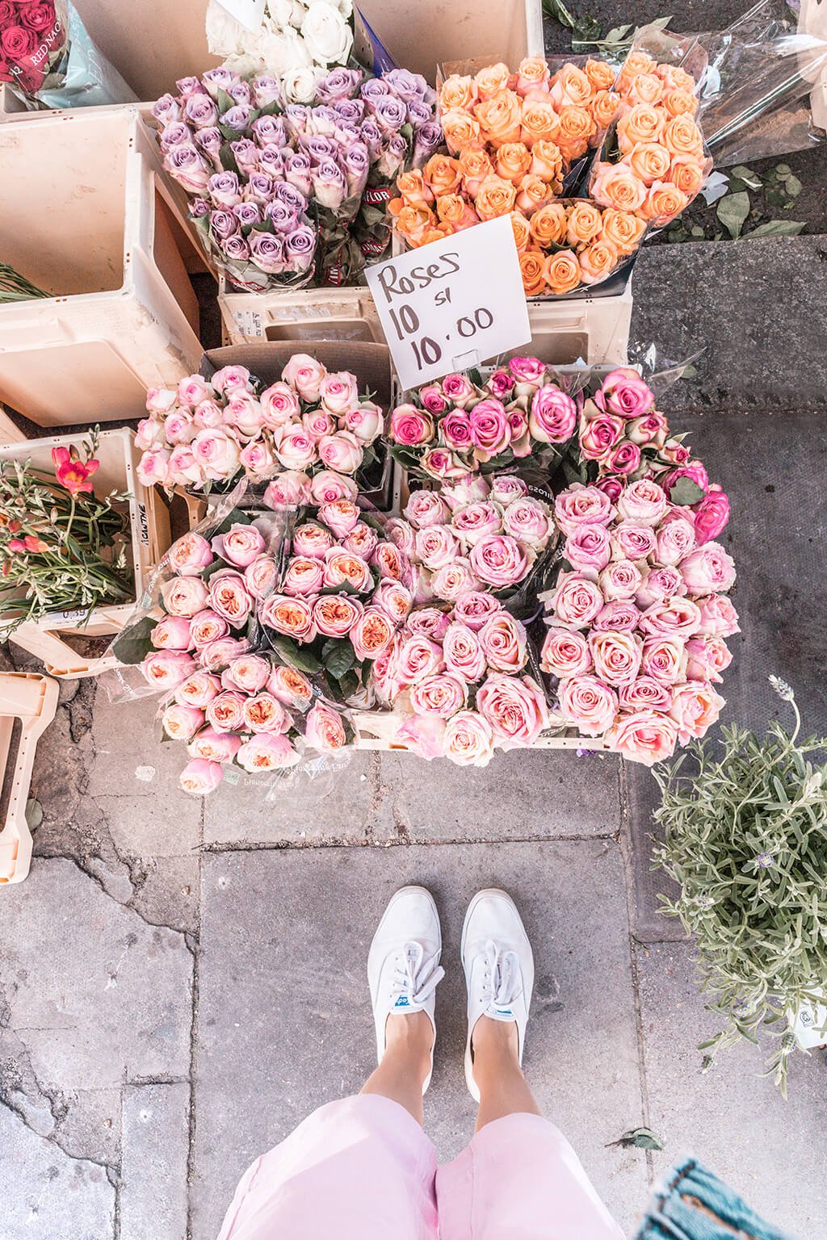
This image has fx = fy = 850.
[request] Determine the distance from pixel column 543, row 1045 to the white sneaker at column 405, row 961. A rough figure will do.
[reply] about 23 centimetres
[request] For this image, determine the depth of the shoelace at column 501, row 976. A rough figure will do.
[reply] about 110 centimetres
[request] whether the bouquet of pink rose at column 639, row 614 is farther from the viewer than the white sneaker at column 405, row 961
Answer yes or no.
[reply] no
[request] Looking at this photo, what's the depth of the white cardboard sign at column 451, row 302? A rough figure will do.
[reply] about 84 centimetres
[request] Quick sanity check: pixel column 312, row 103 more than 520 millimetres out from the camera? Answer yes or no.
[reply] yes
